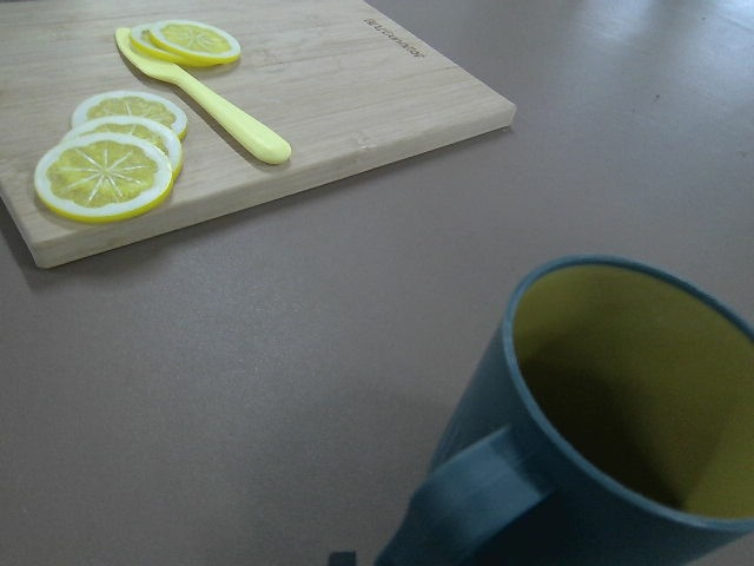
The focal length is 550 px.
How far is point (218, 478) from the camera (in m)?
0.195
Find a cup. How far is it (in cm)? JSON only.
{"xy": [597, 441], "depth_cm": 20.5}
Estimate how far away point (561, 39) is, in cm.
56.5
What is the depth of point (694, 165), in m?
0.431
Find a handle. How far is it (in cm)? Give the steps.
Location: (485, 486)
Edges: (430, 477), (482, 544)
Apparent size = √((482 - 430)² + (544 - 477)²) = 85 px
Physical size ≈ 1.7 cm
Depth = focal length × physical size / apparent size = 550 × 1.7 / 85 = 11.0 cm
